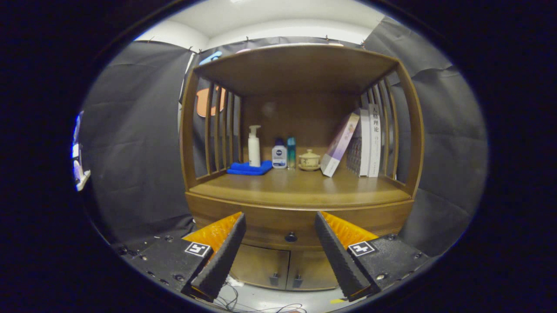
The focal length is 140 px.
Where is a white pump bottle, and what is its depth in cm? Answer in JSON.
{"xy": [254, 146], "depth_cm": 53.6}
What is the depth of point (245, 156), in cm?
62.4
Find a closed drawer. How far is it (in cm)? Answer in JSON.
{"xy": [278, 230], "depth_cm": 24.6}
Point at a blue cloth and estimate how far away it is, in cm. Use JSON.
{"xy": [249, 168], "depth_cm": 47.5}
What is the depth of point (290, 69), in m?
0.330
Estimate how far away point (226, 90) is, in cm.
44.5
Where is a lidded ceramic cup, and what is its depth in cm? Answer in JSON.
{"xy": [309, 159], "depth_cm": 49.9}
